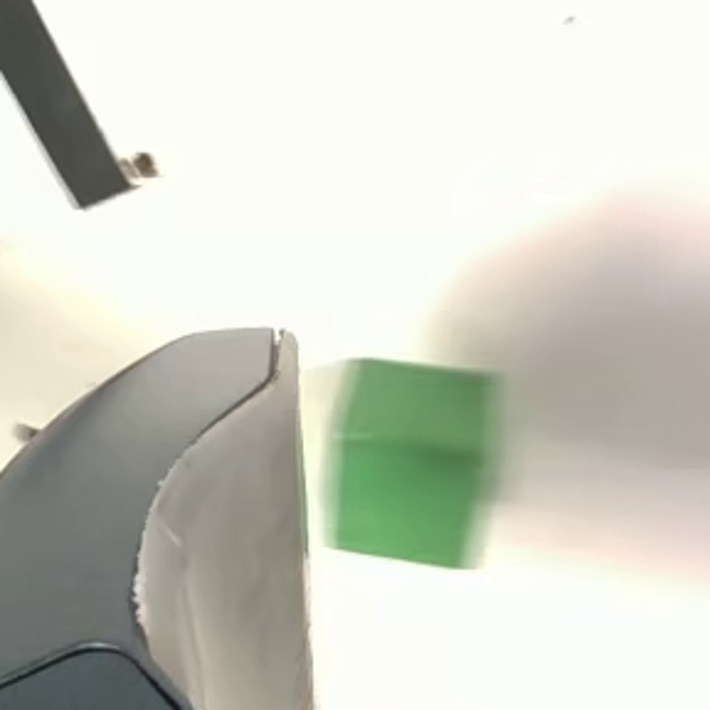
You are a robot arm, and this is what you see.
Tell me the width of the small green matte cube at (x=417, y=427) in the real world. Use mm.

40

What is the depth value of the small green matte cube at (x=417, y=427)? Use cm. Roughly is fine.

24

